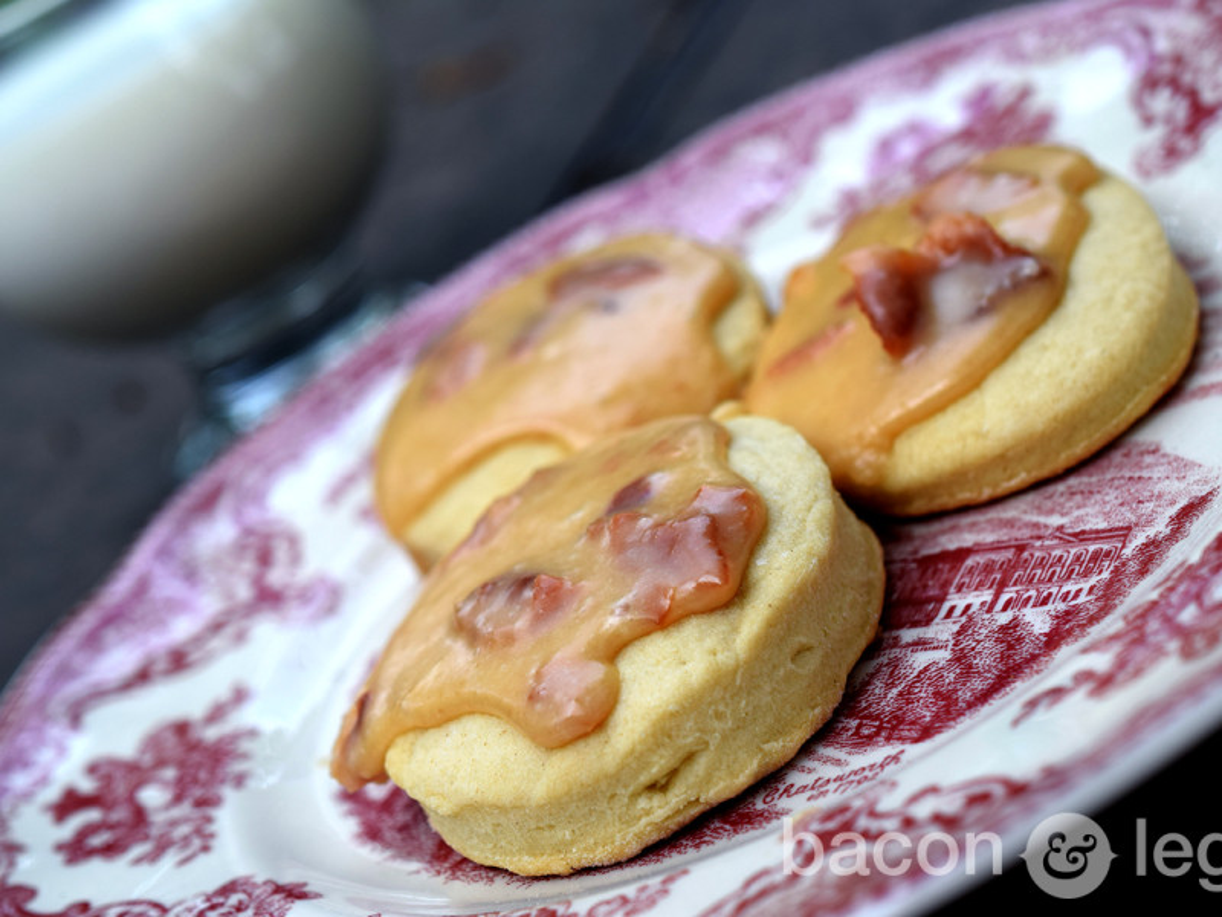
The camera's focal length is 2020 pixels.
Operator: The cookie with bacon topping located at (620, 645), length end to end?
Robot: 58 millimeters
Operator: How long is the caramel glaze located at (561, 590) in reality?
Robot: 52 millimeters
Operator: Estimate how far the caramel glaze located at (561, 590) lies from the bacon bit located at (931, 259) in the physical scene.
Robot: 58 millimeters
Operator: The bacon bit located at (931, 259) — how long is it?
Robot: 19 millimeters
